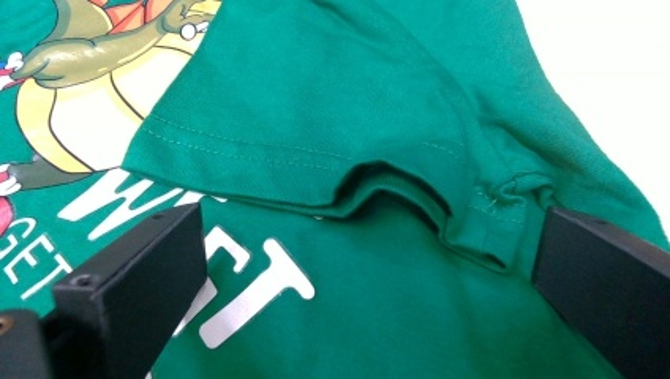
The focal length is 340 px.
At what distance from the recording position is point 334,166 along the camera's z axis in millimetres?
101

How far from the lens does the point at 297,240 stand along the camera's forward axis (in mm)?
94

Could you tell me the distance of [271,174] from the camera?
4.00 inches

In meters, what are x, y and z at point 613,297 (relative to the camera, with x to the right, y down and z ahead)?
(0.050, 0.020, 0.062)

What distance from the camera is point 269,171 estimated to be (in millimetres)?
102

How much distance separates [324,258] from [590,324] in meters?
0.06

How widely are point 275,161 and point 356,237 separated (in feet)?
0.11

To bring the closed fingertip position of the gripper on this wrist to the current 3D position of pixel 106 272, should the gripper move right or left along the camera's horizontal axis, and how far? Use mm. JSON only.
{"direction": "left", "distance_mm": 45}

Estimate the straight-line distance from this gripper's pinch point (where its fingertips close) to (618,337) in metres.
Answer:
0.07

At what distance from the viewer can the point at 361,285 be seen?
0.285 feet

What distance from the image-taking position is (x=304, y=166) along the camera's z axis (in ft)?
0.33

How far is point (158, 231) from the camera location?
66mm

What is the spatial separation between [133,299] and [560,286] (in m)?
0.08

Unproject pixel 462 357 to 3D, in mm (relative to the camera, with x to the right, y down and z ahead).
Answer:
(29, 38, 77)

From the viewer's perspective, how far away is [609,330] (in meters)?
0.06

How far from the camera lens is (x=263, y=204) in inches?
3.93

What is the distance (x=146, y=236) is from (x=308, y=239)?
0.04 metres

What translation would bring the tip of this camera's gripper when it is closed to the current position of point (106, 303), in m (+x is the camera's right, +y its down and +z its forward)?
(-0.043, 0.011, -0.061)

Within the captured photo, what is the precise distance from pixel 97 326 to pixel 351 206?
0.202ft

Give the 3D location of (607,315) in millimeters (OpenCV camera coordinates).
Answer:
(50, 23, 62)
